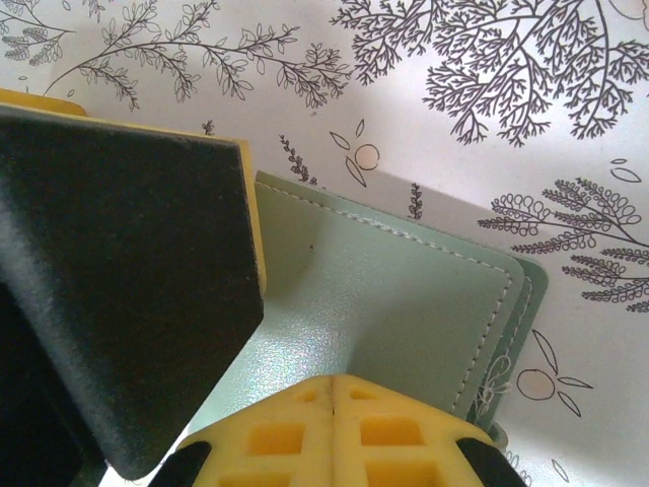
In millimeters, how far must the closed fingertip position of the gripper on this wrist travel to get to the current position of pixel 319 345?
17

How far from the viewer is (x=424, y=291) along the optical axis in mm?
99

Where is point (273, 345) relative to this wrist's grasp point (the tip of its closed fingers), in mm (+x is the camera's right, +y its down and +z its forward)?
(-16, -7, 18)

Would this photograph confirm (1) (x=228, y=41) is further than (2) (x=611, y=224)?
Yes

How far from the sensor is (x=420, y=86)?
0.106 m

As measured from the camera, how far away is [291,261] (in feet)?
0.360

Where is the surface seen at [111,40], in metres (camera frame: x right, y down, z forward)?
(-0.080, -0.075, 0.146)

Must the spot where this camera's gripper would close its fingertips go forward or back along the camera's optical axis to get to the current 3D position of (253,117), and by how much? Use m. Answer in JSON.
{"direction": "forward", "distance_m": 0.031}

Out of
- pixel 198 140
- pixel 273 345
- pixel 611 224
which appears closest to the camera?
pixel 198 140

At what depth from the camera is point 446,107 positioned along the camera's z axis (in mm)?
104

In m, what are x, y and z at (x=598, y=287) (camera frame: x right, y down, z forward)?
(0.064, 0.010, 0.092)

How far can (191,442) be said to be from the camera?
6.3 centimetres

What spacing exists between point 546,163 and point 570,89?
0.059ft

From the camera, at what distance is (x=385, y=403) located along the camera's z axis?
75 millimetres

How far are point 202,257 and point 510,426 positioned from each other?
0.089 meters

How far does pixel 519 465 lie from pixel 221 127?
0.425 feet

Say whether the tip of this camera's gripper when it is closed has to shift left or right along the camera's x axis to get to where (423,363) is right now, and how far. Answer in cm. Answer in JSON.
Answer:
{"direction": "right", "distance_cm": 2.3}

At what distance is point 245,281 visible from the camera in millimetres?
74

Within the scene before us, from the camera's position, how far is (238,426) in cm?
6.9

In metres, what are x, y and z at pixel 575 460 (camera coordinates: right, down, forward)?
(0.060, 0.053, 0.095)

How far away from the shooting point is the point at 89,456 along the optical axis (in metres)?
0.063

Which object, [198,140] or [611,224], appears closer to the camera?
[198,140]

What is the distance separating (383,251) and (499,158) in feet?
0.122

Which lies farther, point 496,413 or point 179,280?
point 496,413

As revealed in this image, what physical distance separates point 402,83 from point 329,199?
1.47 inches

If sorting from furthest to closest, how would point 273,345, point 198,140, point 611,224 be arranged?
point 273,345 → point 611,224 → point 198,140
